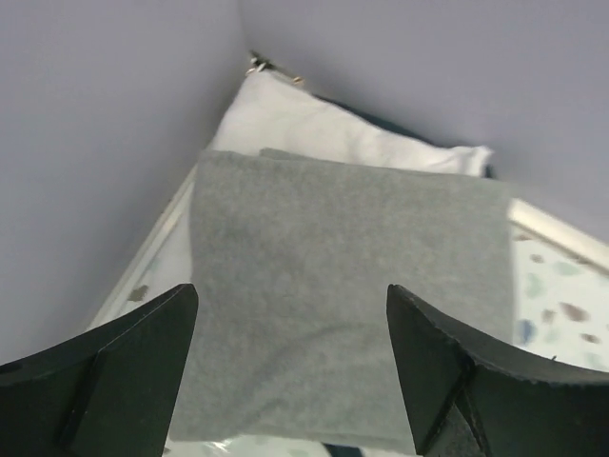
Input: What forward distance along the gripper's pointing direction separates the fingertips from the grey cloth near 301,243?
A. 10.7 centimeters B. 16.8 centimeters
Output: A
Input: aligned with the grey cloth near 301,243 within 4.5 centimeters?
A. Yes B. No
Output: B
